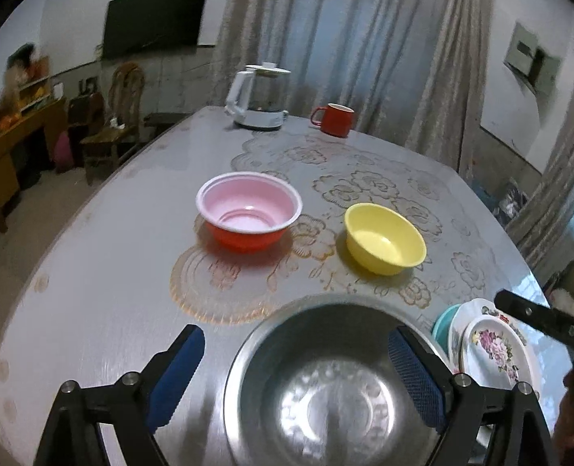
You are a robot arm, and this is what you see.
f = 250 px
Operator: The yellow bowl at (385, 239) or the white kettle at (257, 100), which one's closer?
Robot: yellow bowl
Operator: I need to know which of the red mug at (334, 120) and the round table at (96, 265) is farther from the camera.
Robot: red mug
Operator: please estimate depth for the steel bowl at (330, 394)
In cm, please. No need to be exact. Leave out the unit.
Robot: 17
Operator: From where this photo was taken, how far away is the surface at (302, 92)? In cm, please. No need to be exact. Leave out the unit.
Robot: 161
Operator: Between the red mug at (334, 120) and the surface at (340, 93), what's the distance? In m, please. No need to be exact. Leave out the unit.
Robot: 1.22
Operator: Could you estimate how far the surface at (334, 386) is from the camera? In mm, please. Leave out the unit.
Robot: 180
